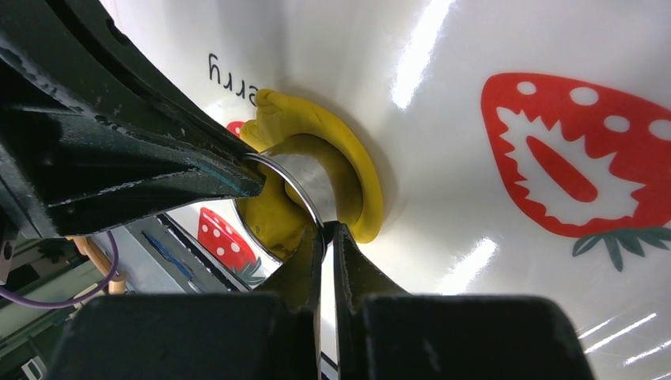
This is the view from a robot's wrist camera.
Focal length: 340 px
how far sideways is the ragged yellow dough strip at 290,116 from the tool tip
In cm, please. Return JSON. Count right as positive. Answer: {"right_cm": -1.9}
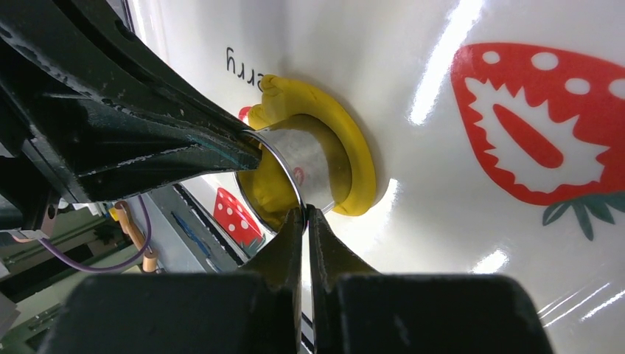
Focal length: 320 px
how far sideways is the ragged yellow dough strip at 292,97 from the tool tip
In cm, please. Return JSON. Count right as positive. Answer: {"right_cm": -0.8}
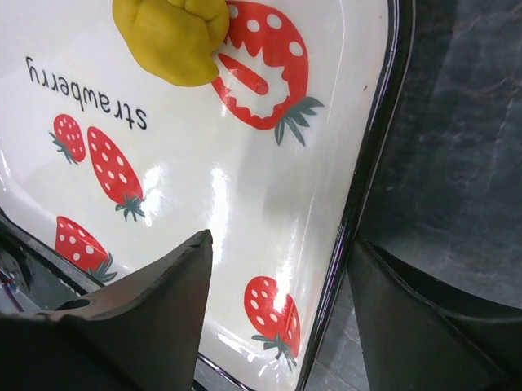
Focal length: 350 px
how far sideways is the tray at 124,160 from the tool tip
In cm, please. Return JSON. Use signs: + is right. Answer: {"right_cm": -9.3}
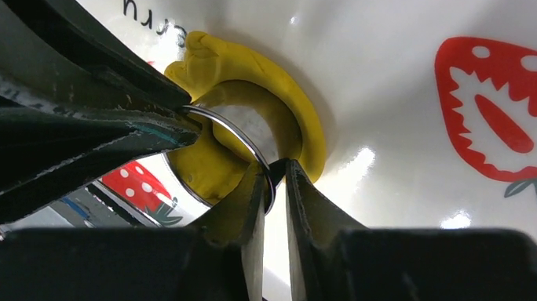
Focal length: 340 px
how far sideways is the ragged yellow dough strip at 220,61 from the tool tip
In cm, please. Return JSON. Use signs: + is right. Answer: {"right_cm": -2.5}
